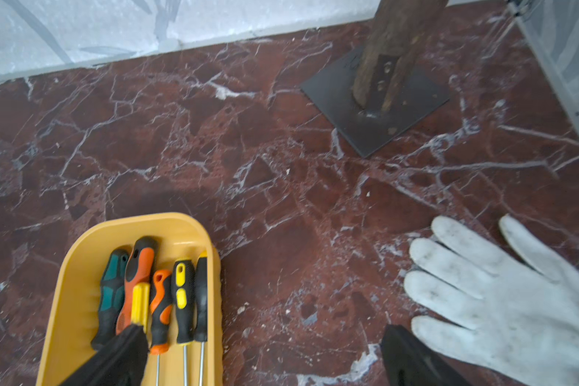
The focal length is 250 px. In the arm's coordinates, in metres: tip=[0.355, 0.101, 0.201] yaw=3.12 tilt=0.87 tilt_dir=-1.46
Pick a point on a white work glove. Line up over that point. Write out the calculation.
White work glove: at (515, 314)
Spot straight below the gripper: (292, 316)
Offset right in the image ~ 0.214 m
Offset up in the image ~ 0.004 m
Image right, in the arm's axes = (cos(yaw), sin(yaw)) = (cos(3.12), sin(3.12)) = (-1.000, 0.022)
Image up, in the arm's axes = (-sin(yaw), cos(yaw)) = (-0.022, -1.000)
Move = offset right * image right + offset up * image up = 0.214 * (-1.000, 0.022) + 0.004 * (-0.022, -1.000) = (-0.214, 0.001) m
Target = tip + move = (0.355, 0.101) + (-0.214, 0.001) = (0.141, 0.102) m
Length of the move = sqrt((-0.214)**2 + 0.001**2) = 0.214 m
Already lined up (within 0.02 m)? 0.214 >= 0.02, so no
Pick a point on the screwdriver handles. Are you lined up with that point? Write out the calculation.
Screwdriver handles: at (141, 273)
Spot straight below the gripper: (292, 316)
Offset right in the image ~ -0.167 m
Offset up in the image ~ 0.038 m
Image right, in the arm's axes = (cos(yaw), sin(yaw)) = (cos(3.12), sin(3.12)) = (-1.000, 0.022)
Image up, in the arm's axes = (-sin(yaw), cos(yaw)) = (-0.022, -1.000)
Move = offset right * image right + offset up * image up = -0.167 * (-1.000, 0.022) + 0.038 * (-0.022, -1.000) = (0.166, -0.042) m
Target = tip + move = (0.355, 0.101) + (0.166, -0.042) = (0.521, 0.059) m
Length of the move = sqrt(0.166**2 + (-0.042)**2) = 0.171 m
Lined up (within 0.02 m)? 0.171 >= 0.02, so no
